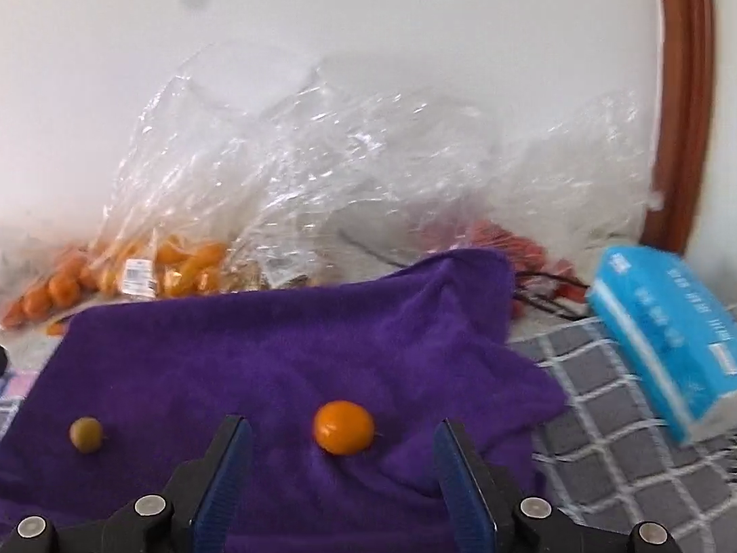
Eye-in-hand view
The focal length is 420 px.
Input: Give your best guess for how wide the small orange fruit is. [cm]
Output: 3.6 cm
Input: Estimate how far from the lens the small orange fruit is. [cm]
Output: 22.8 cm
